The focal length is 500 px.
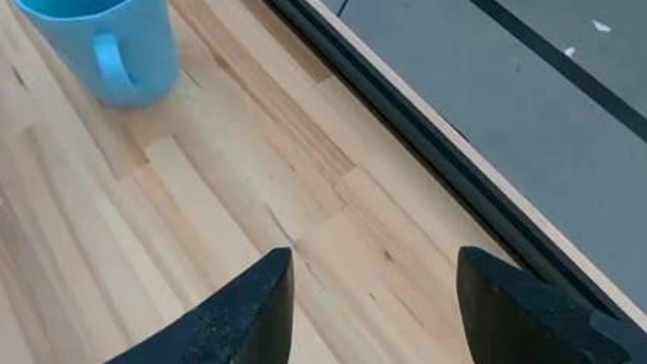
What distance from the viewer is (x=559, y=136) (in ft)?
4.664

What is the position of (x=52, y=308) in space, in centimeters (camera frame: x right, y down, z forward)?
(-16.7, 7.8, 31.0)

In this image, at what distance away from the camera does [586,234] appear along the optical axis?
4.179 feet

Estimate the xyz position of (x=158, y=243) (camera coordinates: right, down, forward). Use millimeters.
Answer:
(-109, 41, 331)

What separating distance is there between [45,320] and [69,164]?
0.112 m

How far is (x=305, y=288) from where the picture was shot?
1.041ft

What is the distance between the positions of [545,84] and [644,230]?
1.687ft

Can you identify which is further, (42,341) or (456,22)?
(456,22)

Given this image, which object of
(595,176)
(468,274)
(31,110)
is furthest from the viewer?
(595,176)

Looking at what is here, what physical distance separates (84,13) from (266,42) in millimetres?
138

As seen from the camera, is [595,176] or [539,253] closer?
[539,253]

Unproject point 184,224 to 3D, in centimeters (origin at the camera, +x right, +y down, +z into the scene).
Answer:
(-9.4, 2.8, 33.9)

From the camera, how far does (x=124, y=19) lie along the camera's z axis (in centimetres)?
30.9

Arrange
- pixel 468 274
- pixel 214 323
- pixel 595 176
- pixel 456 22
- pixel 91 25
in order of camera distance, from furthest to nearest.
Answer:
pixel 456 22, pixel 595 176, pixel 91 25, pixel 468 274, pixel 214 323

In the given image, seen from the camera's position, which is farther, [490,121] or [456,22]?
[456,22]

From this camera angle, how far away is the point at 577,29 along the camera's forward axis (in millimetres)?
1628

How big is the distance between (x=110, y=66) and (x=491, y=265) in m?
0.276

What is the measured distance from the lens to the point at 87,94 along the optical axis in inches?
15.40

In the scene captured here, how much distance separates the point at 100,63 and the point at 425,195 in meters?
0.228

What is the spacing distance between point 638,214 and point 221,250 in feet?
4.380

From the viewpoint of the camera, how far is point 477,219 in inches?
13.42

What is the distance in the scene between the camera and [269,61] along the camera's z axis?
0.408 meters

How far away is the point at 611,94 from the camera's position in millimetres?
1496
